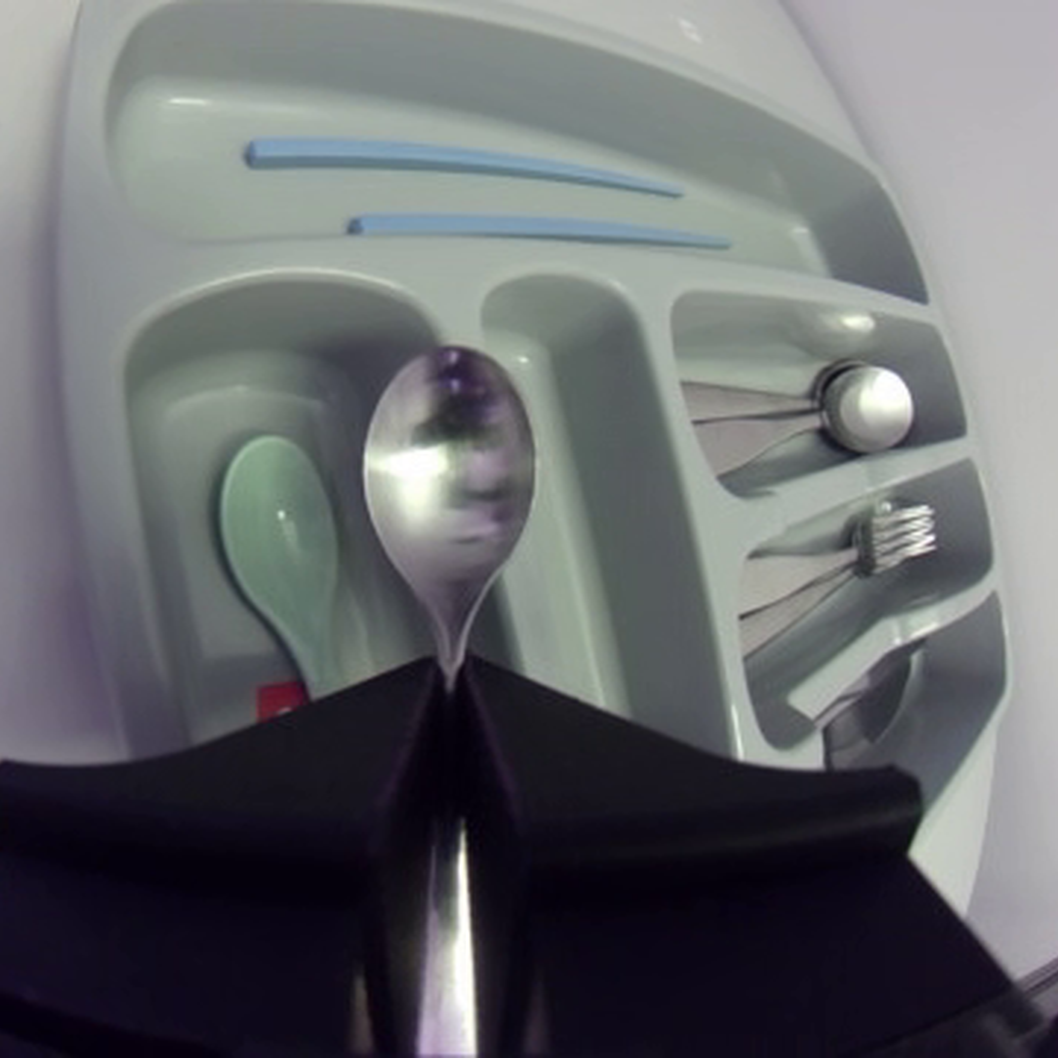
(1) Would `dist(the fork at column 894, row 536) > dist(the steel spoon at column 451, row 474)` evaluate to true, with dist measured from the camera?
1: no 2: yes
Solution: 2
(2) Towing the steel spoon at column 451, row 474 and the fork at column 894, row 536 away from the lens together, is the steel spoon at column 451, row 474 the trailing one?
1: no 2: yes
Solution: 2
(3) If a tool must reach the steel spoon at column 451, row 474 from the side not facing the fork at column 894, row 536, is that right or left, from the camera's view?
1: left 2: right
Solution: 1
(4) Is this statement false or true: the fork at column 894, row 536 is not to the right of the pale green spoon at column 283, row 545?
1: true 2: false
Solution: 2
(5) If the camera were centred on the steel spoon at column 451, row 474 and should pan to centre the pale green spoon at column 283, row 545, which pan direction would be an error, right or left?
1: right 2: left
Solution: 1
